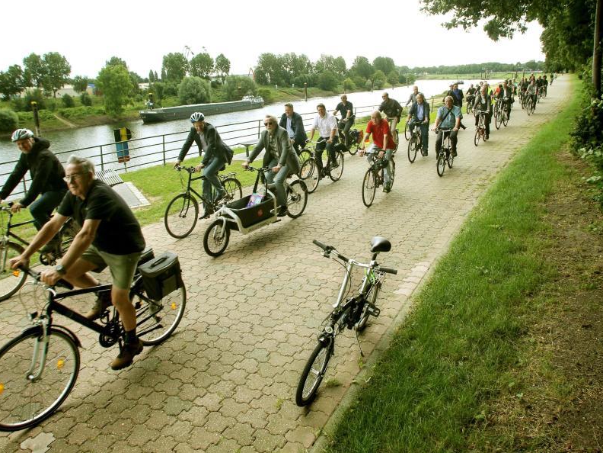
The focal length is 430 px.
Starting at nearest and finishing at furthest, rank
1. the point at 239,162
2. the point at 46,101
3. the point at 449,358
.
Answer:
1. the point at 449,358
2. the point at 239,162
3. the point at 46,101

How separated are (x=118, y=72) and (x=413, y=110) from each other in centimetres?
6408

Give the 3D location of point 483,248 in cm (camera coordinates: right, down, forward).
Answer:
(245, 29, 575)

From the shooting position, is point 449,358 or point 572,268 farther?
point 572,268

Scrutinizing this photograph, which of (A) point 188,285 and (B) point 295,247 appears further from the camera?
(B) point 295,247

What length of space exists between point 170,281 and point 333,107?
178 ft

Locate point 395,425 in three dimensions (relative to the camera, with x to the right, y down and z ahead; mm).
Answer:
(657, 1385, 2993)

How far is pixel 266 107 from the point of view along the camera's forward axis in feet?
243

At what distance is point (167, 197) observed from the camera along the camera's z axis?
393 inches

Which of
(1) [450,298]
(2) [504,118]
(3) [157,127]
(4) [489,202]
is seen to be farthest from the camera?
(3) [157,127]

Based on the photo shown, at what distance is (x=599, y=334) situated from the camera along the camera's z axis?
3.81 meters

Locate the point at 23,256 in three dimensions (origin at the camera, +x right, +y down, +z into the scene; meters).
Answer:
(-2.18, 0.24, 3.36)

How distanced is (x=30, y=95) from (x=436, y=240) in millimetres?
70968

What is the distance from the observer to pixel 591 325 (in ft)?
12.9

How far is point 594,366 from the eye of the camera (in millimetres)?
3440

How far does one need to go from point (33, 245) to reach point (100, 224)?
1.75 feet

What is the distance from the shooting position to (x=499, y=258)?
5.35 m

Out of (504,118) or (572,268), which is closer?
(572,268)

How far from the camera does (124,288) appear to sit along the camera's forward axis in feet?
12.0

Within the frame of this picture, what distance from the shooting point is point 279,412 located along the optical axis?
10.9 feet

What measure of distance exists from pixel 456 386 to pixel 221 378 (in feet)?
6.41

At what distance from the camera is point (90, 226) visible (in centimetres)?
334

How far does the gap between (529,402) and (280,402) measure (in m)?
1.86
